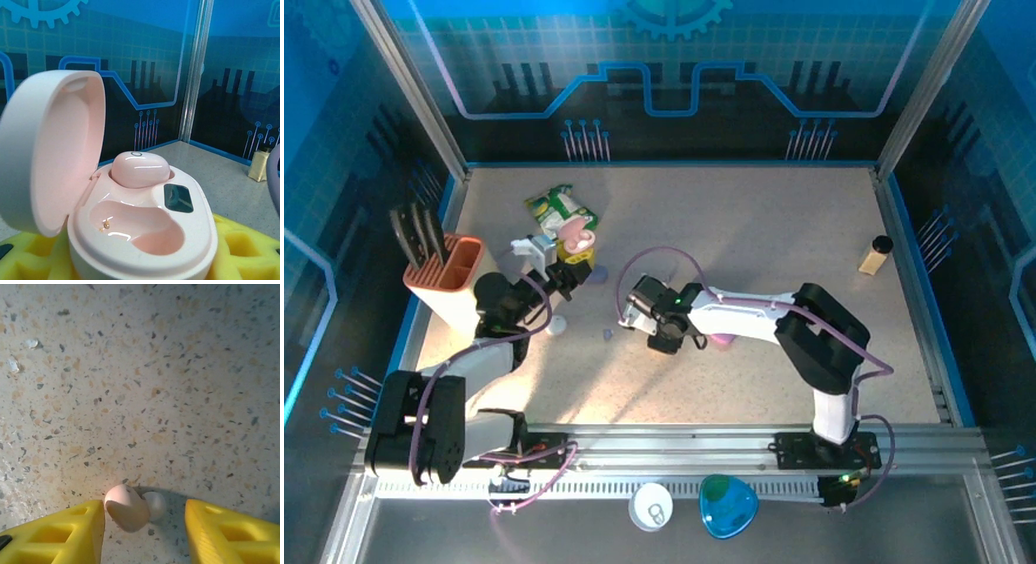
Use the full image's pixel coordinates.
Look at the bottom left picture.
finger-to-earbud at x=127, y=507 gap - 0.007 meters
